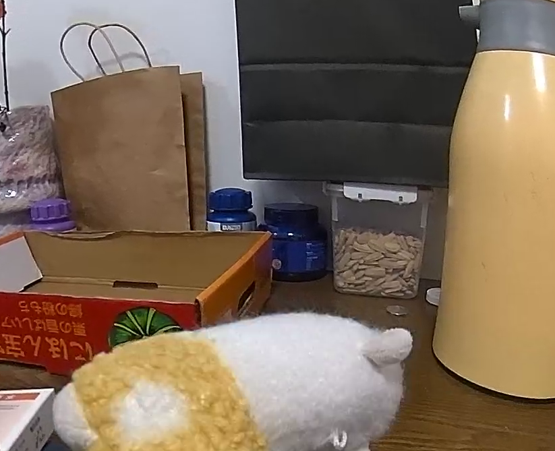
Given the surface at 336,141 and the plush toy near 228,416, return the one closer to the camera.
Options: the plush toy near 228,416 | the surface at 336,141
-> the plush toy near 228,416
Given the surface at 71,368 and the surface at 1,56, return the one closer to the camera.
Options: the surface at 1,56 | the surface at 71,368
-> the surface at 71,368
Given the surface at 394,79 and the surface at 495,257, return the one closer to the camera.
Options: the surface at 394,79 | the surface at 495,257
-> the surface at 495,257
Given the surface at 317,122 and the surface at 538,348, return the one closer to the camera.
Options: the surface at 317,122 | the surface at 538,348
-> the surface at 538,348
Compute the norm of the vector from the plush toy near 228,416 to the surface at 1,56.
Options: 78.5 cm | 112.7 cm
-> 78.5 cm
